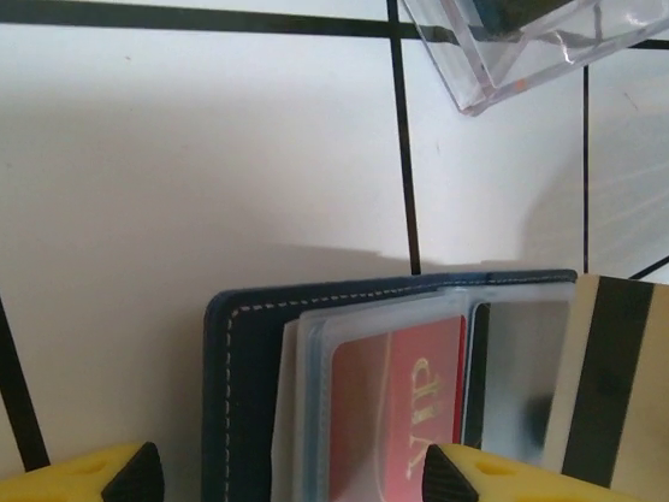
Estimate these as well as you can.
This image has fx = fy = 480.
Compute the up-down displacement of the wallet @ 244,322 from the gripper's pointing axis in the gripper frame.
1.2 inches up
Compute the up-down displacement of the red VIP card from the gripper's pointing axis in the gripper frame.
0.2 inches up
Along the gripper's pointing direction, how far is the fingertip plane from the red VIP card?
0.8 inches
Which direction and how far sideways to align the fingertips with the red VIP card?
1.0 inches to the right
